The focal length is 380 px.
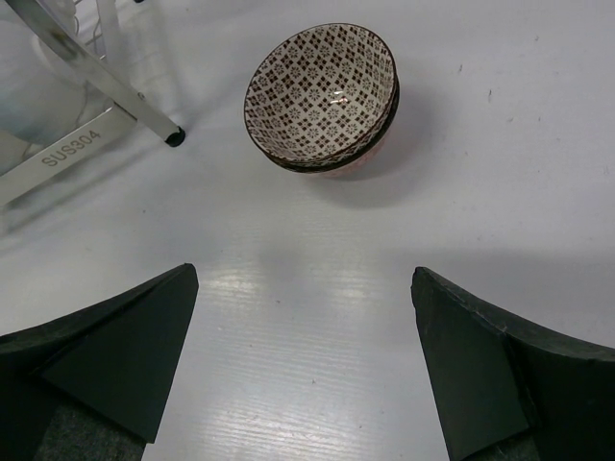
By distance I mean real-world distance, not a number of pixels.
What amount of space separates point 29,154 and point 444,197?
40.8 cm

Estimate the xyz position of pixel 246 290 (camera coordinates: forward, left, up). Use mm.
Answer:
(325, 59, -53)

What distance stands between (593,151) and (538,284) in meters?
0.106

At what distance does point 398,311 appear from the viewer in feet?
0.914

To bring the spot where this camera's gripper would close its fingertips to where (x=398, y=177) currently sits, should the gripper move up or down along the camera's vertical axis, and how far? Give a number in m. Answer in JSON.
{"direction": "up", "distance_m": 0.061}

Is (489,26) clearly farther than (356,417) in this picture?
Yes

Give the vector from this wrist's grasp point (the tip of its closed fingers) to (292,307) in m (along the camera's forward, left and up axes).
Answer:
(0.157, 0.013, -0.045)

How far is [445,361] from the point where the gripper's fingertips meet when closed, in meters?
0.062

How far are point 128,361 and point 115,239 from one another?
0.336 m

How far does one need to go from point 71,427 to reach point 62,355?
0.64 inches

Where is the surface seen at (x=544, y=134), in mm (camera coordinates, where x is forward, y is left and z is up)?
(282, -172, 71)

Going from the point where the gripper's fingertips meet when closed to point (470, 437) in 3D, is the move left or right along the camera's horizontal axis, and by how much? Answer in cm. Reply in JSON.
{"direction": "right", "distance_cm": 4.3}

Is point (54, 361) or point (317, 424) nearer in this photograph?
point (54, 361)

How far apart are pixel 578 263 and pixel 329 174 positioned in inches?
7.10

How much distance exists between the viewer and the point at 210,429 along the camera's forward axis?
298mm

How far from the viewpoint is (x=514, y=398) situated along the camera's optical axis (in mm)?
72

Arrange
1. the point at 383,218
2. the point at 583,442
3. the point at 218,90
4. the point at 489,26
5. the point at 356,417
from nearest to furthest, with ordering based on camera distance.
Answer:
the point at 583,442 → the point at 356,417 → the point at 383,218 → the point at 489,26 → the point at 218,90

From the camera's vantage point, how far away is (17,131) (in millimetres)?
348

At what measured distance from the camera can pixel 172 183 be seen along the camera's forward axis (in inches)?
15.35

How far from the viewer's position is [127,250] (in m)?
0.383

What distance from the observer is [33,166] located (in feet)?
1.197

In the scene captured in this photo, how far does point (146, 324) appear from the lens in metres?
0.108

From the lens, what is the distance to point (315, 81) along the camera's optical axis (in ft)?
1.052

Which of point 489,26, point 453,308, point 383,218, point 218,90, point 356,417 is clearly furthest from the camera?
point 218,90

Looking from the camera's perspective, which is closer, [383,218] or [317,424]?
[317,424]

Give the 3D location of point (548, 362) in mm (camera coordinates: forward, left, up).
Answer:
(61, -38, -22)
